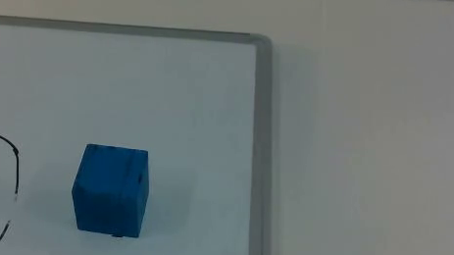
Is the blue cube more than 140 mm wide, edge to edge? (Y/N)
=> N
camera to the blue cube distance pls
=> approx. 433 mm
